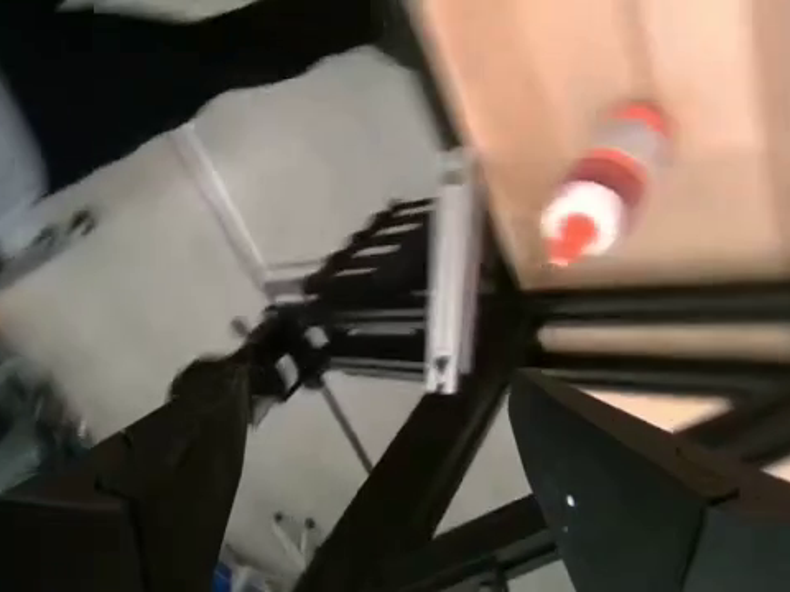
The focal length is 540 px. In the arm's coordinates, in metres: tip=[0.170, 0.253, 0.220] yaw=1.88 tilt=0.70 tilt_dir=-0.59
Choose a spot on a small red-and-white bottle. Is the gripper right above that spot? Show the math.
Small red-and-white bottle: at (594, 188)
Spot straight below the gripper: (632, 42)
Offset right in the picture ≈ 0.014 m (measured parallel to the ground, though from here the point appears left of the landing spot)
Offset up in the picture ≈ -0.033 m
Picture right, in the arm's axes = (cos(yaw), sin(yaw)) = (cos(1.88), sin(1.88)) = (-0.304, 0.953)
Picture up, in the arm's axes = (-sin(yaw), cos(yaw)) = (-0.953, -0.304)
Move = offset right · picture right + offset up · picture up = 0.014 · (-0.304, 0.953) + (-0.033) · (-0.953, -0.304) = (0.027, 0.023) m
Goal = tip + move = (0.170, 0.253) + (0.027, 0.023) = (0.197, 0.276) m
Distance to move = √(0.027² + 0.023²) = 0.035 m
Lined up (within 0.02 m)? 0.035 ≥ 0.02, so no
